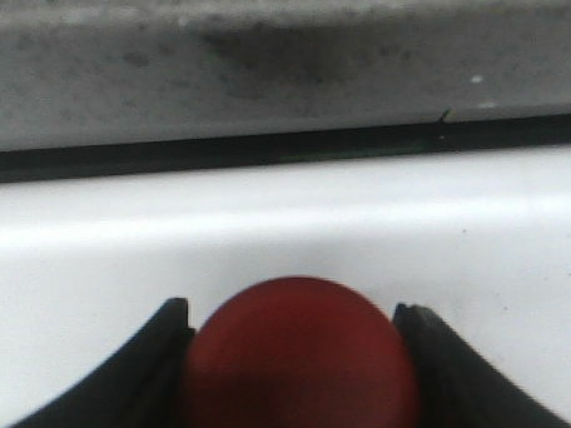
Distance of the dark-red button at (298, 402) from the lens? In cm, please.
about 9.5 centimeters
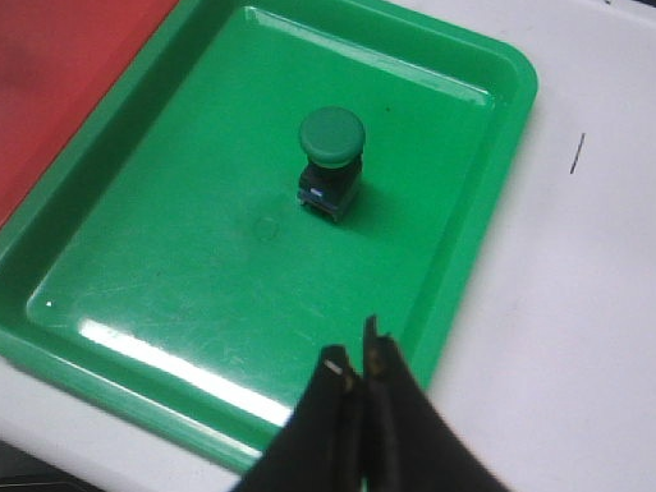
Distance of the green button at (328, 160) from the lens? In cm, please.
about 34.2 centimeters
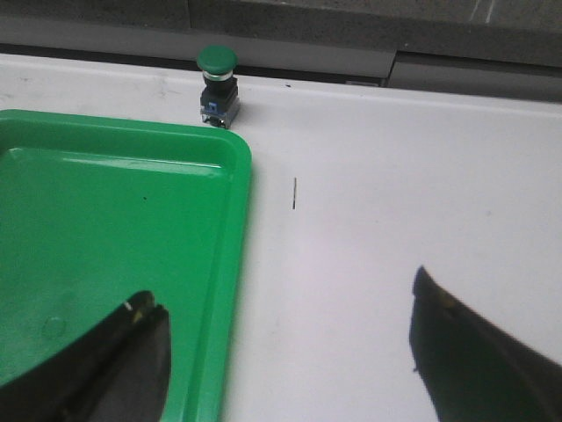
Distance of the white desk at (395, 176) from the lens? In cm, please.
about 43.5 centimeters
